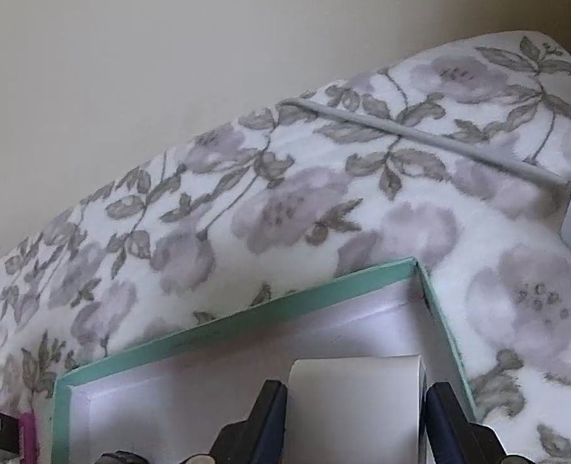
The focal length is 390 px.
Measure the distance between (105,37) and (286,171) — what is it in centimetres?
21.6

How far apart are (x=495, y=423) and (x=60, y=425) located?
244 mm

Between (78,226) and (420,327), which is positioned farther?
(78,226)

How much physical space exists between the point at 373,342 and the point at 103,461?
0.514 ft

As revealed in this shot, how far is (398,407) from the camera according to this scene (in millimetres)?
101

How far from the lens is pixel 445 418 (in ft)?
0.28

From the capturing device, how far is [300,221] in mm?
238

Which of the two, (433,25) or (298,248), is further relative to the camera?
(433,25)

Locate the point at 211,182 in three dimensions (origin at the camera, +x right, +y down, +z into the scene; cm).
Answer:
(-5.8, -3.9, 30.2)

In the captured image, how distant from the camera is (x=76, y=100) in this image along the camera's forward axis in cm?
33.4

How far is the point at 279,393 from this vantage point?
0.362 feet

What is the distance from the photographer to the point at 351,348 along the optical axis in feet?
0.58

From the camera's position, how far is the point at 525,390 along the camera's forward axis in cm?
13.3

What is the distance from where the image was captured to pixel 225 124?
34.4 centimetres

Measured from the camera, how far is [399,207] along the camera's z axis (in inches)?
8.46

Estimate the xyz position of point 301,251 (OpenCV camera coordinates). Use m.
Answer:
(0.009, 0.011, 0.225)

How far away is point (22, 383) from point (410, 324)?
330mm

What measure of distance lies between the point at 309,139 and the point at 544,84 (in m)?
0.18

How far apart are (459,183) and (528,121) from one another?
76 mm

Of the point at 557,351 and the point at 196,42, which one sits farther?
the point at 196,42

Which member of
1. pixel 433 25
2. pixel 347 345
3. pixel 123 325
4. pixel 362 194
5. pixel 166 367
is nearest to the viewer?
pixel 347 345

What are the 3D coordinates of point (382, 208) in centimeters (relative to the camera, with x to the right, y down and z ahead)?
(5.4, -1.4, 21.9)

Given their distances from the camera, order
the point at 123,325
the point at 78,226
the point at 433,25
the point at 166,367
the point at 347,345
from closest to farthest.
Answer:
the point at 347,345, the point at 166,367, the point at 123,325, the point at 433,25, the point at 78,226
